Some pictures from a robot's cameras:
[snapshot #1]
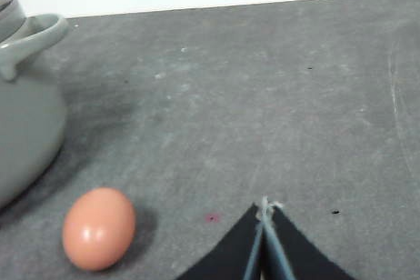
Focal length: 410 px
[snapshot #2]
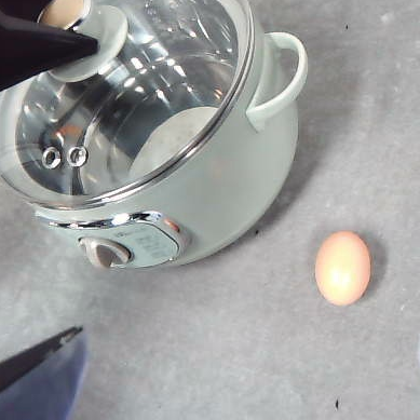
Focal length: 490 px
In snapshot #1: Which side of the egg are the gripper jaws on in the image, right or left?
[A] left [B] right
[B]
